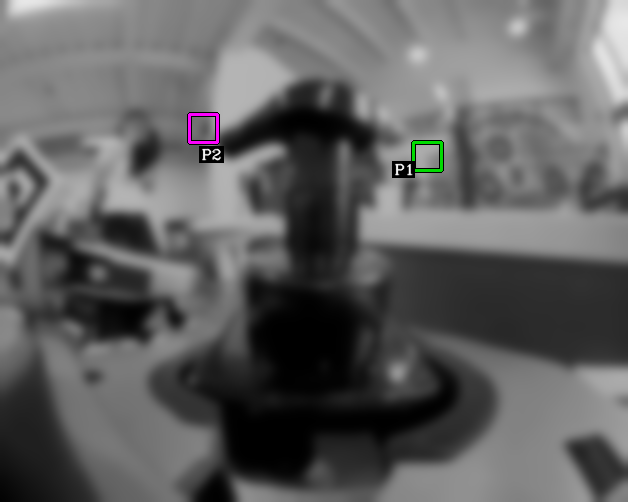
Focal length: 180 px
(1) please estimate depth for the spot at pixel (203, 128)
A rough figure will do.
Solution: 2.8 meters
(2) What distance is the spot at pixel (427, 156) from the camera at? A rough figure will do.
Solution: 4.5 meters
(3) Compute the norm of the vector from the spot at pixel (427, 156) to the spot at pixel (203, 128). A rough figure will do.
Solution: 5.8 meters
